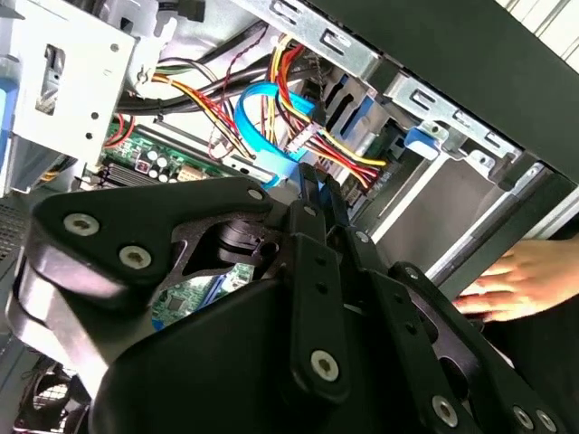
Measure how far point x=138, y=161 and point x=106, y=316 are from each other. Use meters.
0.268 m
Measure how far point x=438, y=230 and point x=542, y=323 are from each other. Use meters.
0.481 m
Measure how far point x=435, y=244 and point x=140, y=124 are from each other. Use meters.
0.258 m
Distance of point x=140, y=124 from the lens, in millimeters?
308 mm
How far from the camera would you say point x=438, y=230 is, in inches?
10.0 in
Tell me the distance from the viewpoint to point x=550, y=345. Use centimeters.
56.9 cm
